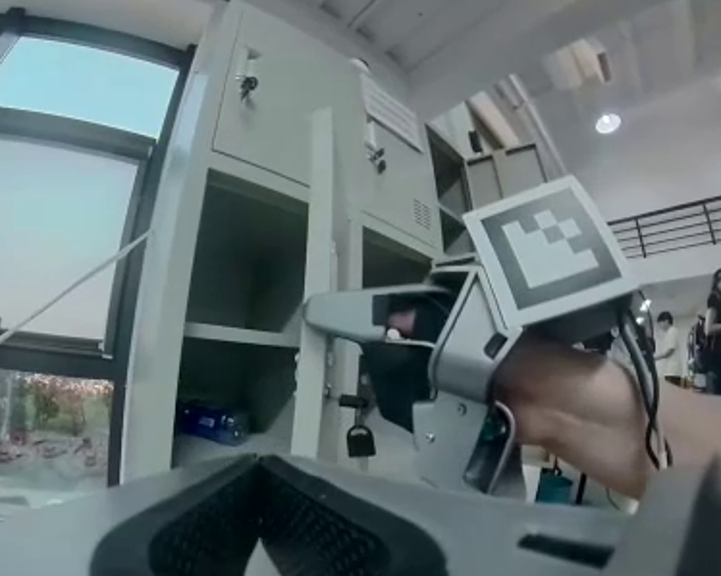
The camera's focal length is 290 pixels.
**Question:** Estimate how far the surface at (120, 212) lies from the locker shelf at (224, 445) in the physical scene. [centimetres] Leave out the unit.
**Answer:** 92.8

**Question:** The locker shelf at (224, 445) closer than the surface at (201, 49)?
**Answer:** Yes

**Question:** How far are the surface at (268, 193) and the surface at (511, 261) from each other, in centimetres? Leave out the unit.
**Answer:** 37.3

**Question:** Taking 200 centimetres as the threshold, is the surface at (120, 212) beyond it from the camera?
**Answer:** No

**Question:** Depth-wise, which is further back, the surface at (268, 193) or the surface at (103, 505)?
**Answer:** surface at (268, 193)

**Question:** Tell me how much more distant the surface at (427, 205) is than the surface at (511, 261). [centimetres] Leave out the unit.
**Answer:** 60.3

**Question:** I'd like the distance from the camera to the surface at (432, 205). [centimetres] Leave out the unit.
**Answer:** 77.3

